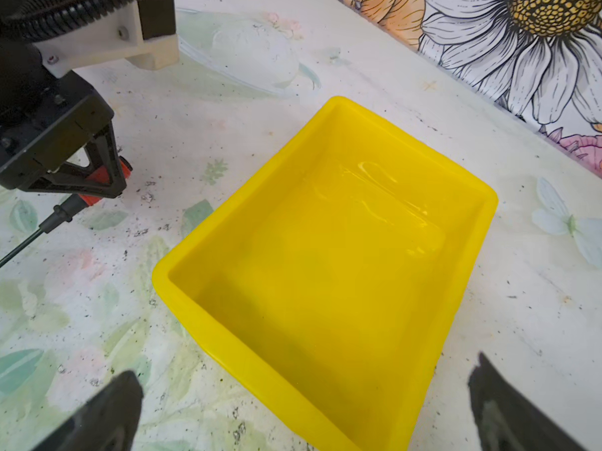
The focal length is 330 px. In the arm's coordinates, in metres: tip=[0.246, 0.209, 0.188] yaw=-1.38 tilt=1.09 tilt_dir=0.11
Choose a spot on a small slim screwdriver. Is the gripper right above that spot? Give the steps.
Small slim screwdriver: pixel (44, 226)
Spot straight below the gripper: (273, 415)
Error right in the picture ~ -0.176 m
Error up in the picture ~ 0.116 m
Picture right, in the arm's axes = (cos(yaw), sin(yaw)) = (cos(-1.38), sin(-1.38)) = (0.190, -0.982)
Picture up, in the arm's axes = (-sin(yaw), cos(yaw)) = (0.982, 0.190)
Move = error right * picture right + error up * picture up = -0.176 * (0.190, -0.982) + 0.116 * (0.982, 0.190) = (0.080, 0.195) m
Goal = tip + move = (0.246, 0.209) + (0.080, 0.195) = (0.326, 0.404) m
Distance to move = sqrt(0.080**2 + 0.195**2) = 0.211 m
Lined up (within 0.02 m)? 0.211 >= 0.02, so no
